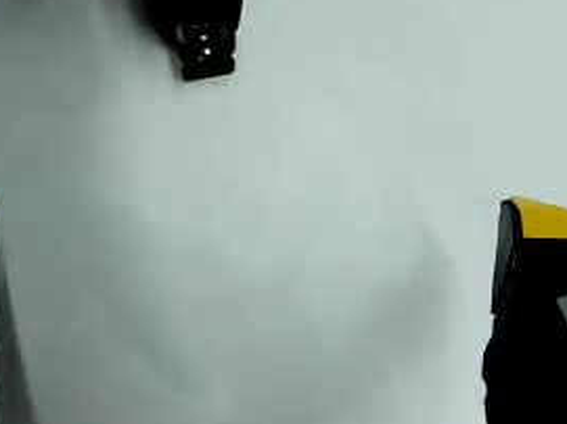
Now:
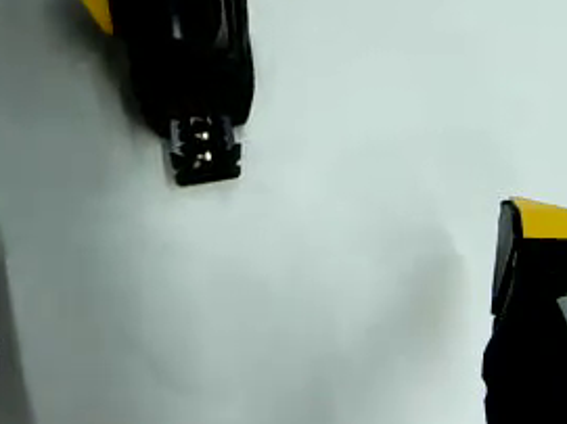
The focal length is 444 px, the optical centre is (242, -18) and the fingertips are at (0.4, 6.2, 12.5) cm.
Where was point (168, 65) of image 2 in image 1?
out of view
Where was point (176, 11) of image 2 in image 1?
out of view
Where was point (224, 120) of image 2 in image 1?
[220, 26]
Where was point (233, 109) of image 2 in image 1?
[228, 17]
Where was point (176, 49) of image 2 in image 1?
out of view
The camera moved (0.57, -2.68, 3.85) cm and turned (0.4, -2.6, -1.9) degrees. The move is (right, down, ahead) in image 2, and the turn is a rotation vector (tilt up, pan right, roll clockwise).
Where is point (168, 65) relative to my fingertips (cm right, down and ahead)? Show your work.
Match in image 1: out of view, so can't triangulate
Estimated depth ≈ 14.5 cm
Right of the camera = (x − centre x) × depth ÷ focal length = (168 − 242) × 14.5 ÷ 444 = -2.4 cm
Down from the camera = (y − centre y) × depth ÷ focal length = (65 − (-18)) × 14.5 ÷ 444 = 2.7 cm
Offset = (right, down, depth) − fingertips = (-2.4, 2.7, 14.5) − (0.4, 6.2, 12.5) = (-2.8, -3.5, 2.0) cm
Between the fingers? no
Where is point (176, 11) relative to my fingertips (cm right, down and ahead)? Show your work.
Match in image 1: out of view, so can't triangulate
Estimated depth ≈ 14.0 cm
Right of the camera = (x − centre x) × depth ÷ focal length = (176 − 242) × 14.0 ÷ 444 = -2.1 cm
Down from the camera = (y − centre y) × depth ÷ focal length = (11 − (-18)) × 14.0 ÷ 444 = 0.9 cm
Offset = (right, down, depth) − fingertips = (-2.1, 0.9, 14.0) − (0.4, 6.2, 12.5) = (-2.5, -5.3, 1.5) cm
Between the fingers? no
